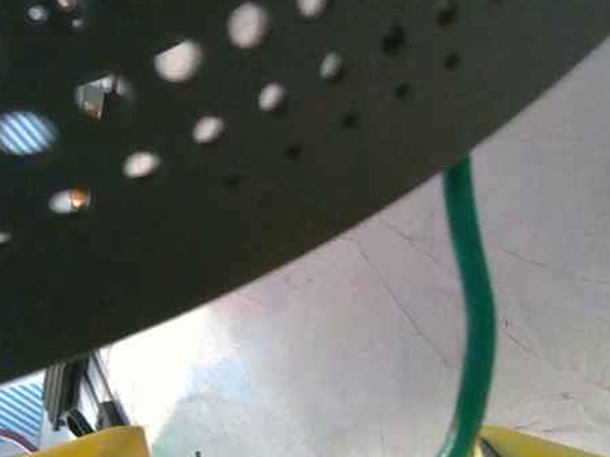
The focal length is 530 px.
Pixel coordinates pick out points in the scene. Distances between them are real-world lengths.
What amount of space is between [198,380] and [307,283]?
124mm

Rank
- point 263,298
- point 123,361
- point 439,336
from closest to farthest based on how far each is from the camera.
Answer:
point 439,336 → point 263,298 → point 123,361

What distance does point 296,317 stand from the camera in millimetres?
235

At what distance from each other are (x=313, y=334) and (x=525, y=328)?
3.88 inches

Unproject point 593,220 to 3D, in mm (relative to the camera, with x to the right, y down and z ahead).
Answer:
(74, -2, 136)

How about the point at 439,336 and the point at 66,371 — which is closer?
the point at 439,336

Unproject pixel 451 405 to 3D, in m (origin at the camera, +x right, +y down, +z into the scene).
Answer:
(0.047, 0.057, 0.168)

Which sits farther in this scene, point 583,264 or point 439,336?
point 439,336

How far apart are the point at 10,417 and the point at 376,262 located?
0.629 meters

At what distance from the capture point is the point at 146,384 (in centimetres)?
37.8

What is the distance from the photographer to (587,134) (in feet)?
0.455

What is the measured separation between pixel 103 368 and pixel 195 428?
0.190 m

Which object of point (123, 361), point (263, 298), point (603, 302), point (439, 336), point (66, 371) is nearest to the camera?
point (603, 302)

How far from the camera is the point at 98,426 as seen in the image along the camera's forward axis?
441mm

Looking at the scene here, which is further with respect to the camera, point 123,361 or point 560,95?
point 123,361

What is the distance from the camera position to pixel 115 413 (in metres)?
0.425

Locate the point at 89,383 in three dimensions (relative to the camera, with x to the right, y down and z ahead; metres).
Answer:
(-0.205, 0.147, 0.491)

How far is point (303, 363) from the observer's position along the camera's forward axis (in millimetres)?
230

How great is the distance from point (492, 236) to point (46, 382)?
514 mm

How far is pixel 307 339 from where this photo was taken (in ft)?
0.749

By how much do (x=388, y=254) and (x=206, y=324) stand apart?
149 millimetres

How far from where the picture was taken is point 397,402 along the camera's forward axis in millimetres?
186

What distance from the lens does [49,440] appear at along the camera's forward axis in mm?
597
